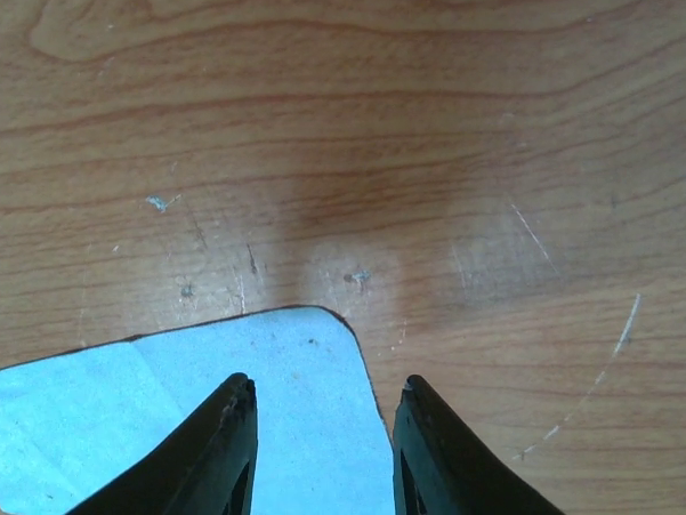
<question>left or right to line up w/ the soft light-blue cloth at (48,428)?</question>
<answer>left</answer>
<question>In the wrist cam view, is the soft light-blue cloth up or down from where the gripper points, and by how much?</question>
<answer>down 4.3 centimetres</answer>
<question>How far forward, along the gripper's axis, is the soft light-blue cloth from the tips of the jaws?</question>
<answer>2.4 centimetres</answer>
